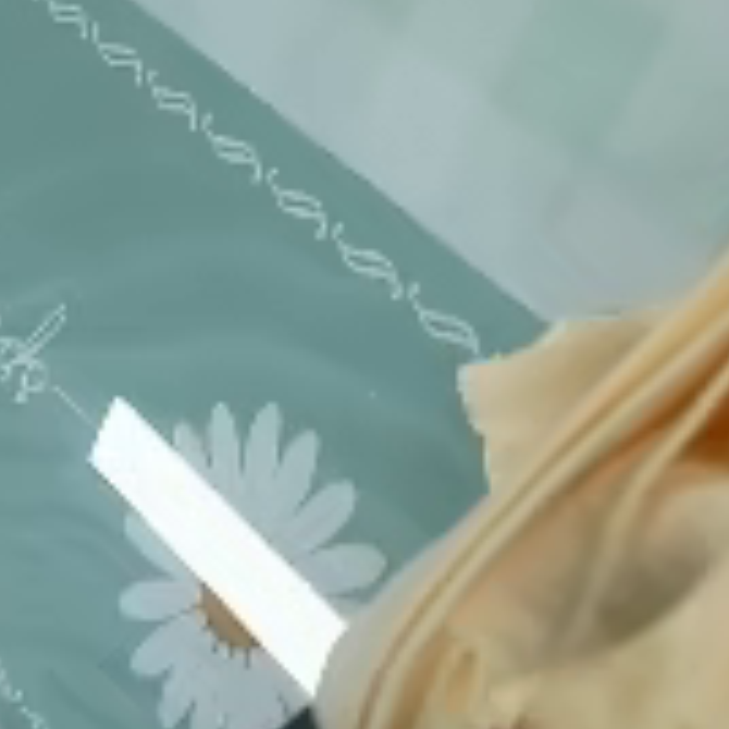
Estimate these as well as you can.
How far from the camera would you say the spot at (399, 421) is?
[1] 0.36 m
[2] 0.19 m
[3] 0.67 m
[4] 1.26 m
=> 1
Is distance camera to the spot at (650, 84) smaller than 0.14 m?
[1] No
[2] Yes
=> 1
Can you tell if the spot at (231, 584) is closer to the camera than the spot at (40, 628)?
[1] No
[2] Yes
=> 2
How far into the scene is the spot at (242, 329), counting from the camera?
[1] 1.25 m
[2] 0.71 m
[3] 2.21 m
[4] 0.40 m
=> 4
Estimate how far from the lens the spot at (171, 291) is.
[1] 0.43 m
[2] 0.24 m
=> 1
